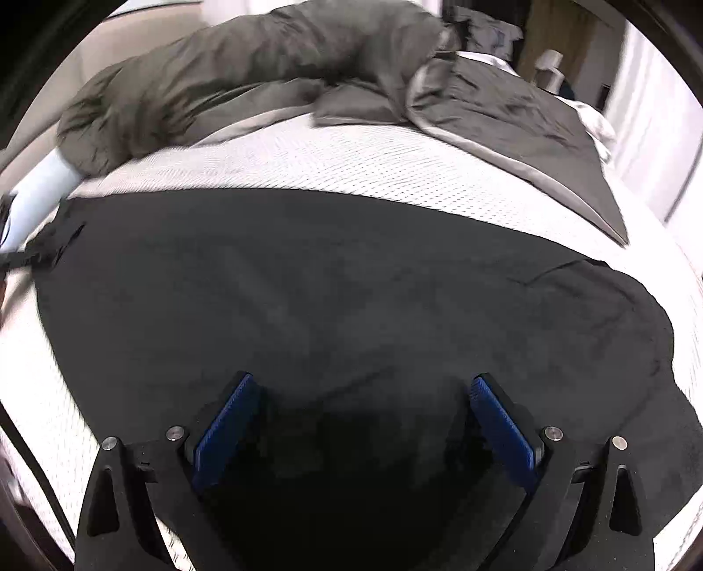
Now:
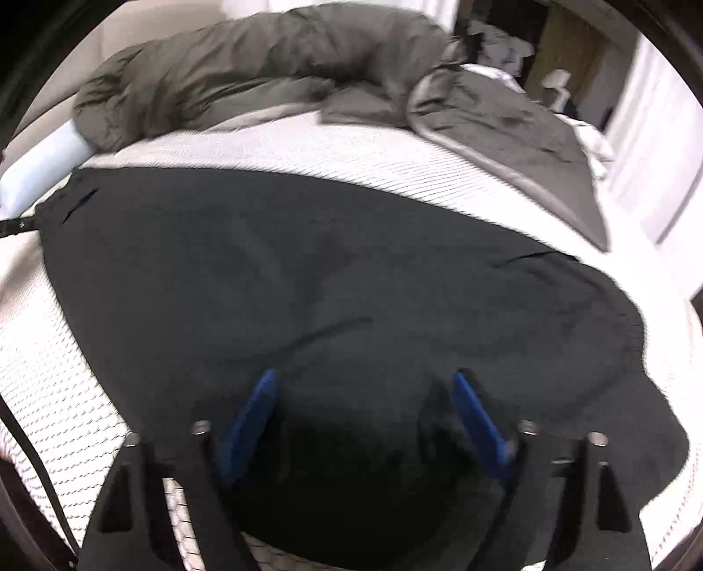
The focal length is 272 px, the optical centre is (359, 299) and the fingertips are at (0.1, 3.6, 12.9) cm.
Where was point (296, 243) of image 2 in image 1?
[298, 265]
